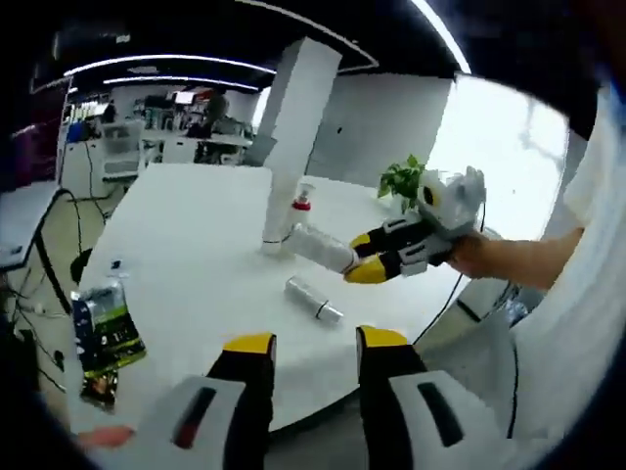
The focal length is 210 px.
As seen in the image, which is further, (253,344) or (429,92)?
(429,92)

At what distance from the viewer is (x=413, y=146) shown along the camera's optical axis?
8.250 feet

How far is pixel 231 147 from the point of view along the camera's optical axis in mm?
2436

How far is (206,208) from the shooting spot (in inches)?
23.13

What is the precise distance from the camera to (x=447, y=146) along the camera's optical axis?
213.3cm

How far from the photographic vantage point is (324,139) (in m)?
3.769

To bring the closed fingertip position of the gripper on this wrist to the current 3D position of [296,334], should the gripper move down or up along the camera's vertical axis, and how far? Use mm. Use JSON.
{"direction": "down", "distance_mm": 120}

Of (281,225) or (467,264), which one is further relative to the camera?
(281,225)

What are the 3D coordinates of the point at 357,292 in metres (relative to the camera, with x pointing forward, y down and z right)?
(0.532, 0.152, 0.110)

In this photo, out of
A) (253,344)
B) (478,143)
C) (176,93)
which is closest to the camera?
(253,344)

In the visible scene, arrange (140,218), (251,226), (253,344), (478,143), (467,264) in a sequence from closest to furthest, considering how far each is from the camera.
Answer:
(253,344) → (467,264) → (140,218) → (251,226) → (478,143)

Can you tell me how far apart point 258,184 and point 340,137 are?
2.936 metres

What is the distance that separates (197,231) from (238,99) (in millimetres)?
5675

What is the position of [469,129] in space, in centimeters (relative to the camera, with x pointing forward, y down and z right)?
(186.5, -136.9, 197.5)

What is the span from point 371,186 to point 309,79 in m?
1.865

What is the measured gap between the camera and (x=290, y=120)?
2579 mm

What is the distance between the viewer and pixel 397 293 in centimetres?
61.6

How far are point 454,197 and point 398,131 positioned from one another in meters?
3.113

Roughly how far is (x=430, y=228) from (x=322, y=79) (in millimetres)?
3150

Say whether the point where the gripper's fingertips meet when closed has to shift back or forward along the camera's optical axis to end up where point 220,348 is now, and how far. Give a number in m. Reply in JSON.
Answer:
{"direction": "forward", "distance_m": 0.115}

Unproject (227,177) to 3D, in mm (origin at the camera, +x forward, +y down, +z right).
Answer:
(973, -299, -462)

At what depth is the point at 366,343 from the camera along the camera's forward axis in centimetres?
8.6

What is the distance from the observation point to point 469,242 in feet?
0.744

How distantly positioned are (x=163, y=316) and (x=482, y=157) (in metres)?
2.932

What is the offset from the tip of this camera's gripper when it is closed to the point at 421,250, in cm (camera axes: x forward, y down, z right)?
(11.3, -3.2, 13.4)

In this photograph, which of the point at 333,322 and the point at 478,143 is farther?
the point at 478,143

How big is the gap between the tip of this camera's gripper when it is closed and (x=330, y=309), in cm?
26.2
